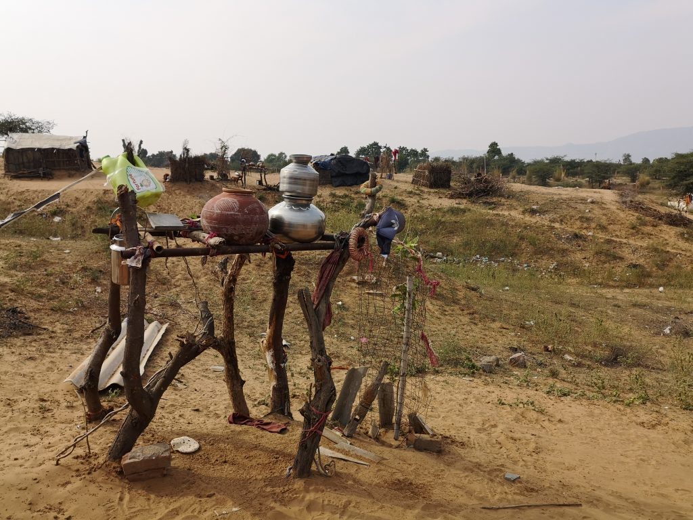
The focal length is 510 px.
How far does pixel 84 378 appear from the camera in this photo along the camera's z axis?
441cm

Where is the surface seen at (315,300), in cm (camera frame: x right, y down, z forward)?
(-24, 31, 396)

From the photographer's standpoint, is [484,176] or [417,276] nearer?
[417,276]

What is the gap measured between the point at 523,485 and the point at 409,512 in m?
1.26

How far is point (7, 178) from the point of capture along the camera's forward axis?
18375 millimetres

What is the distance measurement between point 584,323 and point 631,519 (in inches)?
251

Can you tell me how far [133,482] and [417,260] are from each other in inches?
105

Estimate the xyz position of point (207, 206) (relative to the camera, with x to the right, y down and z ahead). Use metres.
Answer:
(-0.97, -0.38, 3.57)

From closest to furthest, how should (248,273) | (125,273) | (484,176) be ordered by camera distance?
(125,273) < (248,273) < (484,176)

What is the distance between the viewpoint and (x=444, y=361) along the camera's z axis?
24.3 ft

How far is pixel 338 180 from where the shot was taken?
69.0ft

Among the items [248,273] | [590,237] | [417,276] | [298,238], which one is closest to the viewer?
[298,238]

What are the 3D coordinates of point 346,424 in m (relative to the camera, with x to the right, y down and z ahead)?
(0.00, 1.57, 4.87)

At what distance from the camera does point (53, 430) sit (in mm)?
4406

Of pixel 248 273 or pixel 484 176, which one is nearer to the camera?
pixel 248 273

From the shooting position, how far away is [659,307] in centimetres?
1159

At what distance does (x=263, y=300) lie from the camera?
30.3 feet

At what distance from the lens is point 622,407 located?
622cm

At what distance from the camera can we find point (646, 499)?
427 centimetres

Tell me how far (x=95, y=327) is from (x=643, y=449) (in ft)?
23.1

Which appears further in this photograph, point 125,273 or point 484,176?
point 484,176

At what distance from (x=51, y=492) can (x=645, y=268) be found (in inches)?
602

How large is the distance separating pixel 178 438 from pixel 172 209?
13115 mm
